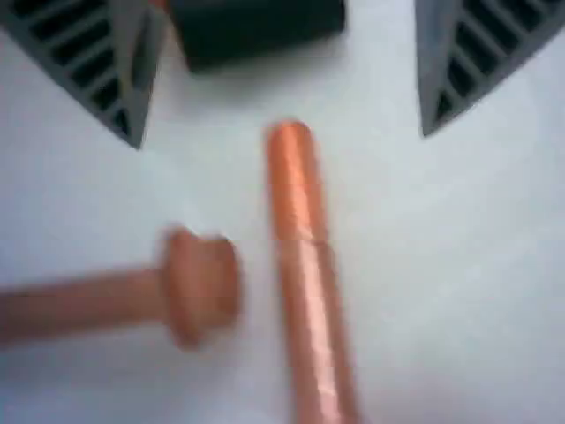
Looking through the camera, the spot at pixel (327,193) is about 15.8 cm away.
